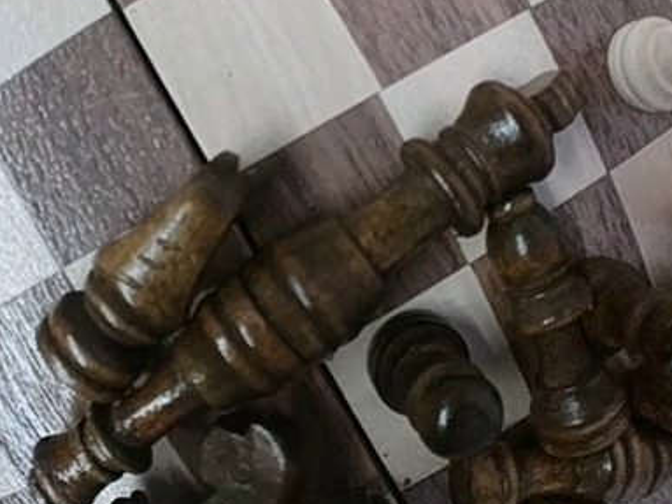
the surface at column 353, row 39 distance from lens = 8.7 cm
the surface at column 336, row 424 camera depth = 9.8 cm
the surface at column 109, row 280 depth estimate = 7.4 cm
the surface at column 593, row 259 distance from viewpoint = 9.7 cm
the surface at column 464, row 197 camera distance = 7.9 cm
the surface at column 292, row 108 z-depth = 8.8 cm
dist the surface at column 109, row 280 to the surface at column 292, row 108 = 3.7 cm
the surface at column 265, row 322 camera range = 7.5 cm
